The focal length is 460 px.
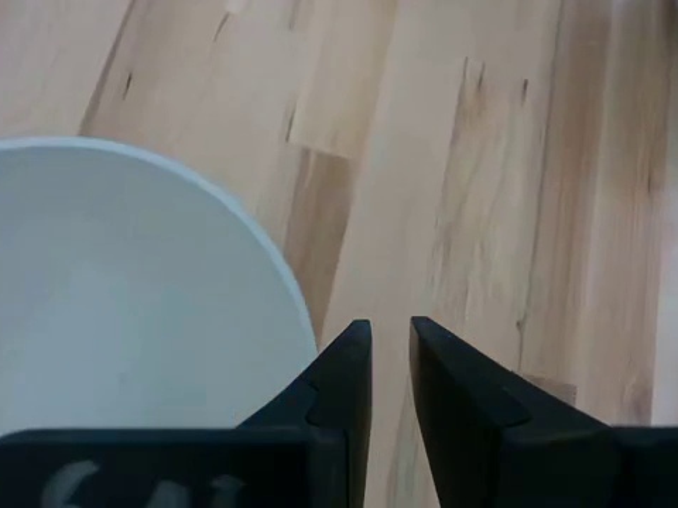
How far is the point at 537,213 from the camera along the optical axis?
0.242 metres

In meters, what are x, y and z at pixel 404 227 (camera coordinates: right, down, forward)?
(0.033, -0.013, 0.228)

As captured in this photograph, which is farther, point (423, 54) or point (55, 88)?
point (423, 54)

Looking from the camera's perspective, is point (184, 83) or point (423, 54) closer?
point (184, 83)

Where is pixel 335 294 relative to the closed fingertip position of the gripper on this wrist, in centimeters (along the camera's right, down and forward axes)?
(-1.3, -0.1, 10.7)

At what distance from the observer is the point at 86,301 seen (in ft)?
0.589

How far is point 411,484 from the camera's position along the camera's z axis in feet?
0.666

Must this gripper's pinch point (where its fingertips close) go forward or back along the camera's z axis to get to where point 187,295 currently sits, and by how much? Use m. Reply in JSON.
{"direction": "forward", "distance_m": 0.068}

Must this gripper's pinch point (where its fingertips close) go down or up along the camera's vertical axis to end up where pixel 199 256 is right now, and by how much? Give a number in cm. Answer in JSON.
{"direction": "up", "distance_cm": 1.9}

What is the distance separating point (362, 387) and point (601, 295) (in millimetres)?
214

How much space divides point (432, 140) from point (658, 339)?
16.0 centimetres

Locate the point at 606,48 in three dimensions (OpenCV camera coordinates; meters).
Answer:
(0.162, -0.125, 0.273)

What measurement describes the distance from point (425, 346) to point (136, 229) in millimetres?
125

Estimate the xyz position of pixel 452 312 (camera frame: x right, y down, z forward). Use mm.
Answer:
(56, 29, 223)

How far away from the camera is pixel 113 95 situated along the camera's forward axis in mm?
219

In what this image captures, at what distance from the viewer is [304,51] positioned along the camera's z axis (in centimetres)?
24.0

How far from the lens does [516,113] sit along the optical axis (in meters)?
0.253

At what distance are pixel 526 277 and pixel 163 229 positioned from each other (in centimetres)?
17.5

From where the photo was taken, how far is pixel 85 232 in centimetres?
16.9

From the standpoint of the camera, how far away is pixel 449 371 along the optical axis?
0.247 feet

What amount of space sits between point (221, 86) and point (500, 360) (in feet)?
0.635

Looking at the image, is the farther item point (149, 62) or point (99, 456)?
point (149, 62)

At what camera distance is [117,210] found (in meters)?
0.165

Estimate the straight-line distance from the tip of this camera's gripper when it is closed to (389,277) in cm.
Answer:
11.4

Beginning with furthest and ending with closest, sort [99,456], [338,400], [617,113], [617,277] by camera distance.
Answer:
[617,113] → [617,277] → [338,400] → [99,456]

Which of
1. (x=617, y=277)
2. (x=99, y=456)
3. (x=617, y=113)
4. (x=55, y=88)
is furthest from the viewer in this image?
(x=617, y=113)

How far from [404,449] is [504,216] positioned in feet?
0.416
